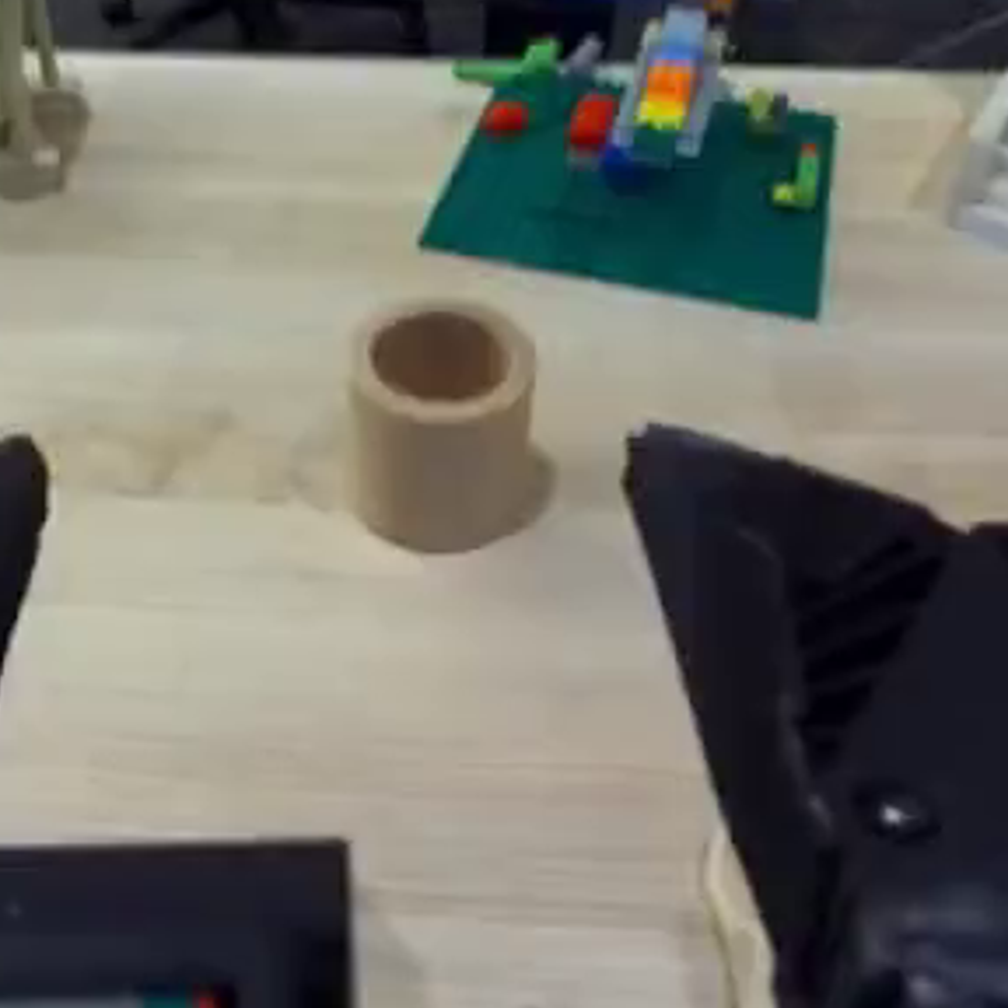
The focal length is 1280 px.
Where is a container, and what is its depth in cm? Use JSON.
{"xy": [442, 421], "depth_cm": 37.1}
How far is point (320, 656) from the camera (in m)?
0.378
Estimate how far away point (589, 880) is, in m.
0.325
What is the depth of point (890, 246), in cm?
52.9
